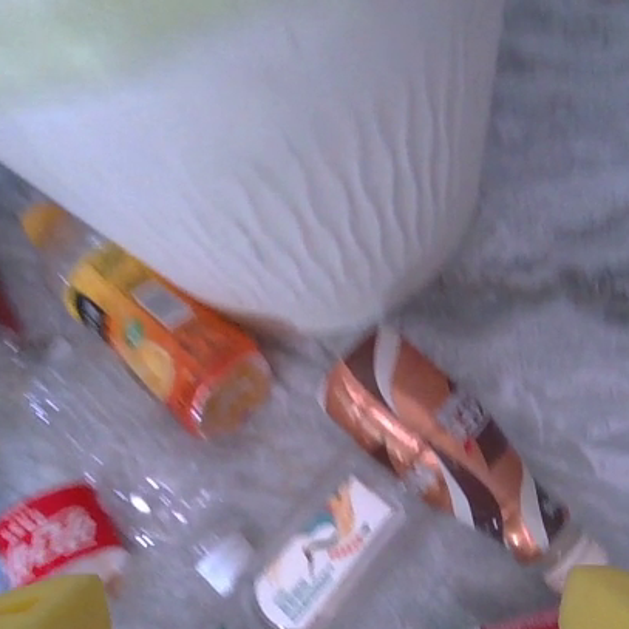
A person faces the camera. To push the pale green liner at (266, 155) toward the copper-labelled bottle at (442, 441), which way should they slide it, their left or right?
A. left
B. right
A
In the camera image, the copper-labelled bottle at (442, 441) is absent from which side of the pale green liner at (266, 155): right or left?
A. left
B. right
A
